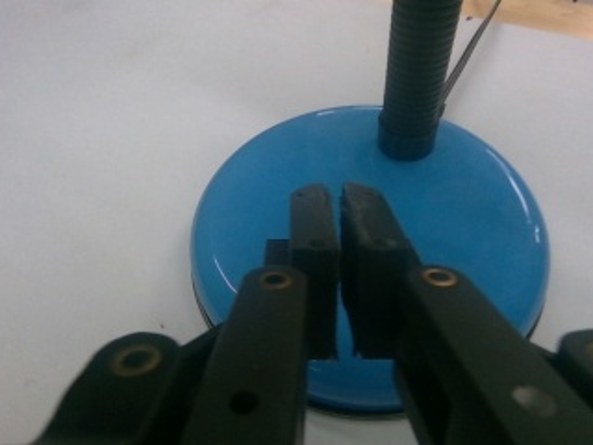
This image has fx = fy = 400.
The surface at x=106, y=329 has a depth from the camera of 15.8 centimeters.
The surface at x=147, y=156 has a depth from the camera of 21.9 centimeters.
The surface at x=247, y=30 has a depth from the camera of 30.1 centimeters.
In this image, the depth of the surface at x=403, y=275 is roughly 7.6 centimeters.
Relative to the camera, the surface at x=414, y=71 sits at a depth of 14.0 centimeters.
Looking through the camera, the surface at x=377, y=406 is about 12.6 centimeters away.
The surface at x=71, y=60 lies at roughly 29.0 centimeters from the camera.
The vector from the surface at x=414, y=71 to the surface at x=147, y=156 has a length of 14.6 centimeters.
